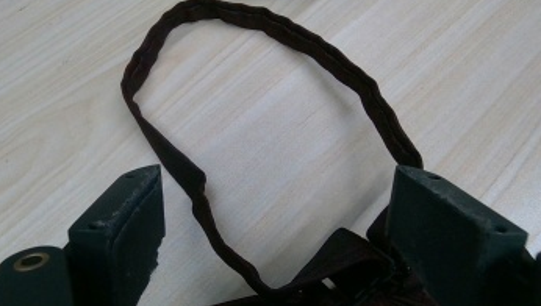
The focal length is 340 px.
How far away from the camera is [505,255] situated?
0.068 meters

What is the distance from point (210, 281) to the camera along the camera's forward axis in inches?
5.28

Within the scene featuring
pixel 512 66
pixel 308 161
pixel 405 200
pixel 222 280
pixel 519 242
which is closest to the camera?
pixel 519 242

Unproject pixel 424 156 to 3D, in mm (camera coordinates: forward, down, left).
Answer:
(158, 2, -69)

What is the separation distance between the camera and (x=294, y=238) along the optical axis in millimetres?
143

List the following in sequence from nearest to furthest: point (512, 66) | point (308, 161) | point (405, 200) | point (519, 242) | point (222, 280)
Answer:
1. point (519, 242)
2. point (405, 200)
3. point (222, 280)
4. point (308, 161)
5. point (512, 66)

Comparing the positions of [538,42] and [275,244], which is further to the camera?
[538,42]

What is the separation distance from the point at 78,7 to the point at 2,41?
48 millimetres

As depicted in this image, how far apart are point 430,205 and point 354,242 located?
3.2cm

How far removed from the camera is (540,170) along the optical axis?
154 millimetres

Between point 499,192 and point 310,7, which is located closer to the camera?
point 499,192

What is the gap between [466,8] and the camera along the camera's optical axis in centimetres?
19.5

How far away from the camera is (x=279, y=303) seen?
0.393 feet

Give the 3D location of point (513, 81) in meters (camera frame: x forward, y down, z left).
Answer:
(0.174, -0.034, -0.118)

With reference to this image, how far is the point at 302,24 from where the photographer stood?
19.2cm

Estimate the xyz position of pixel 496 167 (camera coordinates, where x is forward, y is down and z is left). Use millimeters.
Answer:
(155, 7, -99)

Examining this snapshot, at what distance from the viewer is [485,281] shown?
0.069 metres

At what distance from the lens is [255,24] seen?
189 millimetres

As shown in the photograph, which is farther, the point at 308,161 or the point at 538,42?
the point at 538,42

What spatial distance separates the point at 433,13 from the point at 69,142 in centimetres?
20.4

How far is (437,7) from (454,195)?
0.156 m
